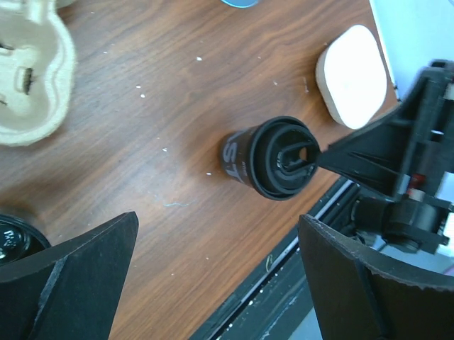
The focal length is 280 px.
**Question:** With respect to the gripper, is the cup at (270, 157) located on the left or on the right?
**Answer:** right

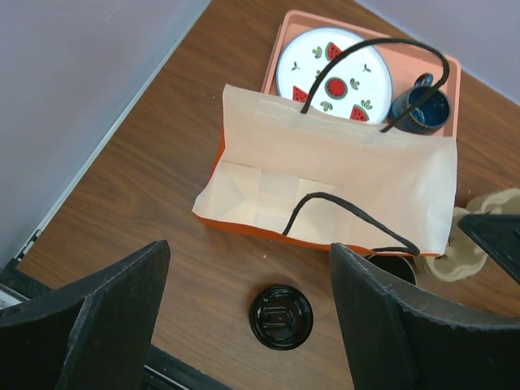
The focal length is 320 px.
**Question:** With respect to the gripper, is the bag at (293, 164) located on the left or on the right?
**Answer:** right

